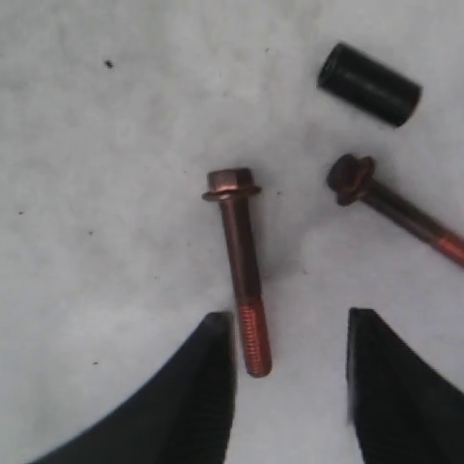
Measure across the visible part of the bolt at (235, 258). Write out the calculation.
Physical size ≈ 5.6 cm
Edge pixels: (230, 169), (241, 337)
Apparent size = √((241 − 230)² + (337 − 169)²) = 168 px
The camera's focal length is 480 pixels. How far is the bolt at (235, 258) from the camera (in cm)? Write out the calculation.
Depth = focal length × physical size ÷ apparent size = 480 × 5.6 ÷ 168 = 16.0 cm
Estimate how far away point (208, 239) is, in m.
0.159
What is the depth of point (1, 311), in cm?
14.7
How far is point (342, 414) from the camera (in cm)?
17.1
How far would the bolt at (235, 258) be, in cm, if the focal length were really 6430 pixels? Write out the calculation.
Depth = focal length × physical size ÷ apparent size = 6430 × 5.6 ÷ 168 = 214.3 cm
